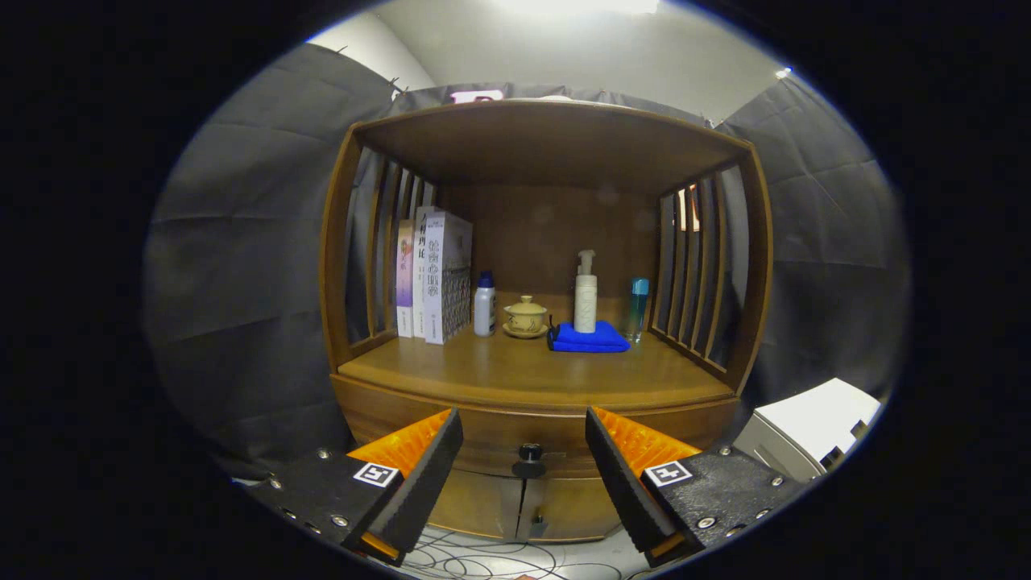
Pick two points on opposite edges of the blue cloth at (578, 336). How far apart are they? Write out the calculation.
Physical span: about 13.0 cm
Edge pixels: (548, 336), (622, 336)
Apparent span = 622 - 548 = 74 px
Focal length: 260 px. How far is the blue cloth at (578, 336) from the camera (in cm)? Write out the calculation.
Distance from the camera = focal length * physical span / apparent span = 260 * 13.0 / 74 = 45.7 cm
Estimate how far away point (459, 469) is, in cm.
26.9
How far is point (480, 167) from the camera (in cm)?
42.4
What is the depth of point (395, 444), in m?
0.095
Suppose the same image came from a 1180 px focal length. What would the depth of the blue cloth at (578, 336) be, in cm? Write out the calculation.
Distance from the camera = focal length * physical span / apparent span = 1180 * 13.0 / 74 = 207.3 cm
